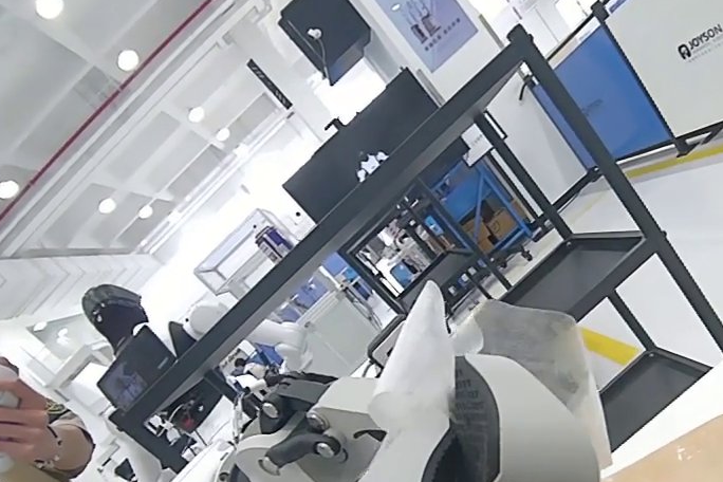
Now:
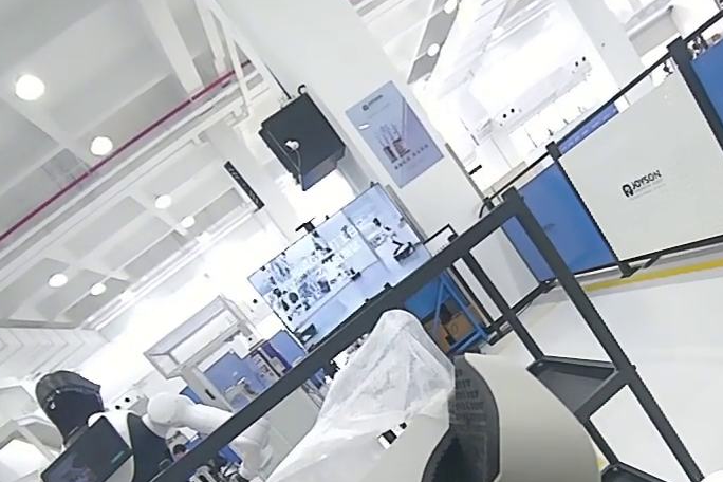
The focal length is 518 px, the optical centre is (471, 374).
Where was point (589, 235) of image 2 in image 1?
[641, 109]
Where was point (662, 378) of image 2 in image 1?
[711, 263]
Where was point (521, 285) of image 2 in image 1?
[567, 175]
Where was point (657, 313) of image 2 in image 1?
[715, 192]
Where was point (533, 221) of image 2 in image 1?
[541, 70]
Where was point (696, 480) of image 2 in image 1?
out of view
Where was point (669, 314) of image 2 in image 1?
out of view
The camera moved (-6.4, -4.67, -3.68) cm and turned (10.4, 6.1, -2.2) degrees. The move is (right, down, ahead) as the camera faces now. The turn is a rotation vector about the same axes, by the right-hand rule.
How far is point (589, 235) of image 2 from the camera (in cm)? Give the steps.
In image 1: (641, 109)
Lens distortion: too large to triangulate
Depth by eye ≈ 380.4 cm
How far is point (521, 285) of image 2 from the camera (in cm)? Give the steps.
In image 1: (567, 175)
Lens distortion: small
Corrected for the turn = (567, 175) rotated by (-10.4, -6.1, 2.2) degrees = (513, 281)
Parallax in x = 513 - 521 = -8 px, too small to triangulate
Depth by eye ≈ 434.0 cm
